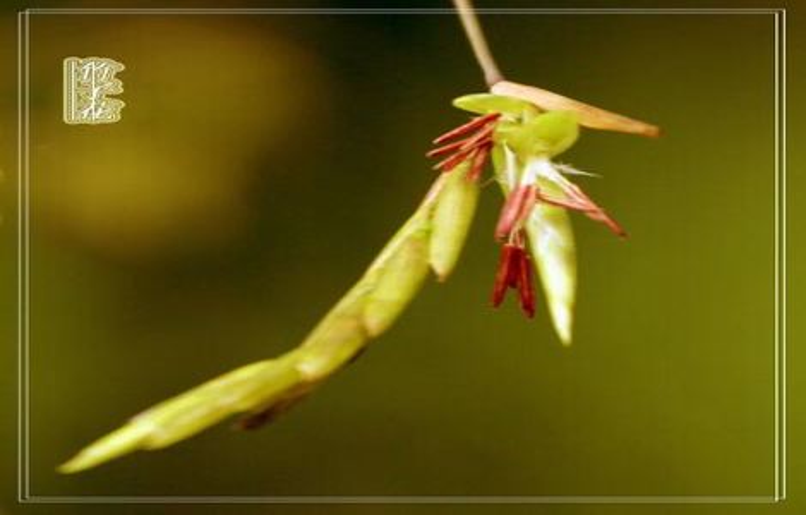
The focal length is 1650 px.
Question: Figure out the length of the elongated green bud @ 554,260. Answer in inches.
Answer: 0.6 in

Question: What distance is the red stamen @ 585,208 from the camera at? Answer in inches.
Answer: 5.4 in

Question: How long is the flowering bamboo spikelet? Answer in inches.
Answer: 2.2 in

